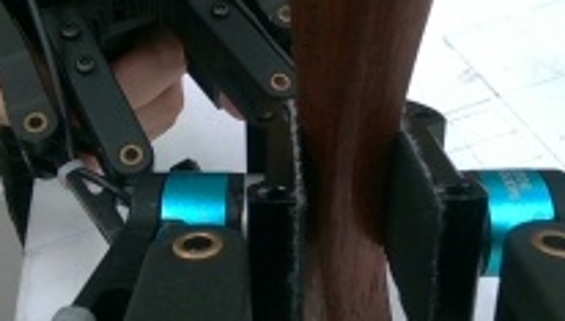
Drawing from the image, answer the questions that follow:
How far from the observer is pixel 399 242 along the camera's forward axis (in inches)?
3.77

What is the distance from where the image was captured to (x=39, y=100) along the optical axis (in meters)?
0.15

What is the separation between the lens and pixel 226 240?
7.1cm

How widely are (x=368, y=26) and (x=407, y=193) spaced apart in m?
0.03

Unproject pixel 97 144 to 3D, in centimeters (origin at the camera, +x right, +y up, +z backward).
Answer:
(-4.6, 0.4, -14.9)

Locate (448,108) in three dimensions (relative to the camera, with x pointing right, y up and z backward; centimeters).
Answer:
(8.4, 2.7, -30.2)

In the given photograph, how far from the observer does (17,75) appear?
148mm

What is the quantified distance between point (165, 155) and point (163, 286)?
10.42 inches

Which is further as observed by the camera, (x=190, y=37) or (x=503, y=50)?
(x=503, y=50)

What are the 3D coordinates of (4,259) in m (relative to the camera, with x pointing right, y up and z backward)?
(-0.564, -0.199, -1.214)

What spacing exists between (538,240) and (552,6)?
1.058ft

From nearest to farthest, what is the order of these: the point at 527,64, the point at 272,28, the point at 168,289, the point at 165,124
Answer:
the point at 168,289 → the point at 272,28 → the point at 165,124 → the point at 527,64

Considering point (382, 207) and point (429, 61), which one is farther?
point (429, 61)

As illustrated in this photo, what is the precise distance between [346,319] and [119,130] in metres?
0.08

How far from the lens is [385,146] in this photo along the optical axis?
0.312 feet

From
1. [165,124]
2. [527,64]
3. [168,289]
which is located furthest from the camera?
[527,64]

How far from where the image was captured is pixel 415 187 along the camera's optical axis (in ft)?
0.29

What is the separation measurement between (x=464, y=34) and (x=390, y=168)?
0.27 meters

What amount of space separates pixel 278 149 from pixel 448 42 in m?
0.28

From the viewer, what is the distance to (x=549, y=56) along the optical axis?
315mm

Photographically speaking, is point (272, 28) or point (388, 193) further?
point (272, 28)

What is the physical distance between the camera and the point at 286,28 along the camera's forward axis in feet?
0.58

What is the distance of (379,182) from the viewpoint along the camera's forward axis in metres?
0.10
